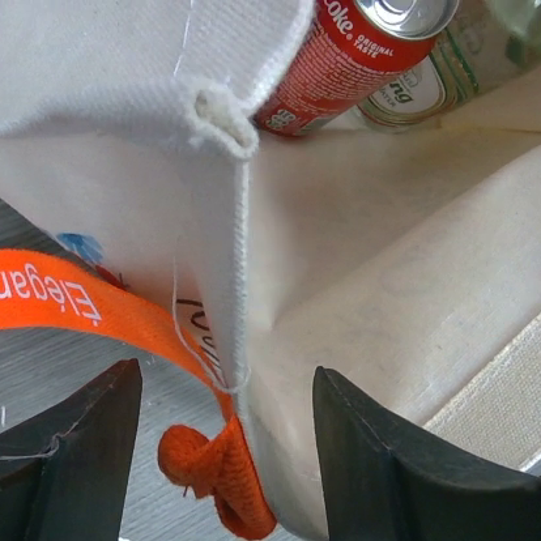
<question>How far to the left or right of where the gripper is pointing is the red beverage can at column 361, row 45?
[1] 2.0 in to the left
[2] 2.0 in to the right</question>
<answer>[2] 2.0 in to the right</answer>
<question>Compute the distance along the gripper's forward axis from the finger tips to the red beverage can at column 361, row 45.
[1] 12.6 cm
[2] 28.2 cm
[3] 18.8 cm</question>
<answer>[1] 12.6 cm</answer>
